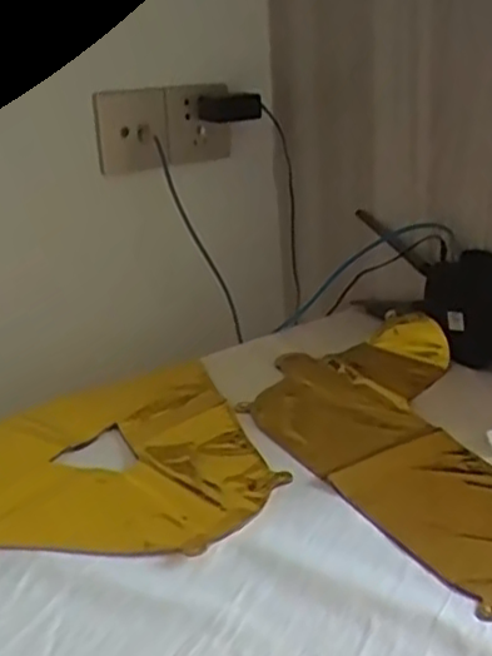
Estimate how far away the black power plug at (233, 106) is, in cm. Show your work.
Opposite edges: (197, 111), (263, 106)
True span ≈ 7.9 cm
Span in the image = √((263 − 197)² + (111 − 106)²) = 66 px
Focal length ≈ 780 px
Distance = focal length × true span / span in the image = 780 × 7.9 / 66 = 93.4 cm
